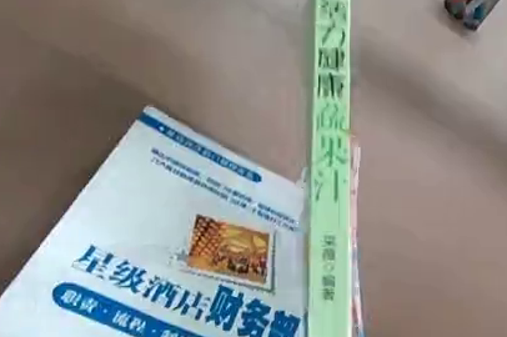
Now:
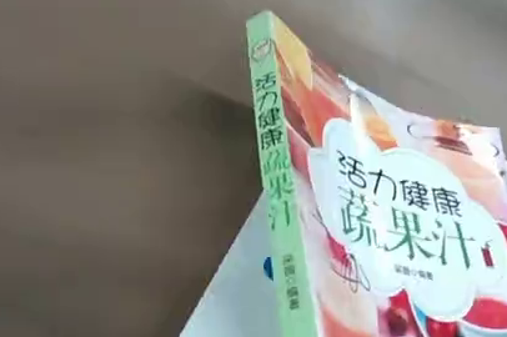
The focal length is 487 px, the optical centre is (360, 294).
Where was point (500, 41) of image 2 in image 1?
hidden
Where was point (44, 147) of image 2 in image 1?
out of view
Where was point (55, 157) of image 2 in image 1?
out of view
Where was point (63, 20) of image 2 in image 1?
out of view
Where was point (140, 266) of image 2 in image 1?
out of view
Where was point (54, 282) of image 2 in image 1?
out of view
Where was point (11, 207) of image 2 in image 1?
out of view
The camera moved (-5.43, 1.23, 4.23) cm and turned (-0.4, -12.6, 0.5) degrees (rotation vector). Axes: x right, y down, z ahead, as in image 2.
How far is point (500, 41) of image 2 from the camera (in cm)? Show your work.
In image 1: hidden, so can't triangulate
Depth by eye ~ 52.7 cm
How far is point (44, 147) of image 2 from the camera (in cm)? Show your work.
In image 1: out of view, so can't triangulate
Depth by eye ~ 28.0 cm
